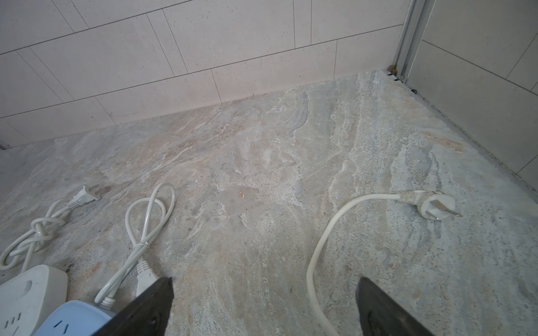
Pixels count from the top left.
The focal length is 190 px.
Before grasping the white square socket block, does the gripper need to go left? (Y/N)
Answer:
Y
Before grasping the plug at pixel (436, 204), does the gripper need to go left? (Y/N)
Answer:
N
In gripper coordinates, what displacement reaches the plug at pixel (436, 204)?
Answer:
right 0.198m / down 0.028m / forward 0.111m
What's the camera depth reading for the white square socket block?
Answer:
approx. 0.222m
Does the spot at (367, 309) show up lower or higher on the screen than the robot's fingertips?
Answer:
lower
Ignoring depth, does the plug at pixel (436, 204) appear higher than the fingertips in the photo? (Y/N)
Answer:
Y
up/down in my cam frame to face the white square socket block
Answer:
down
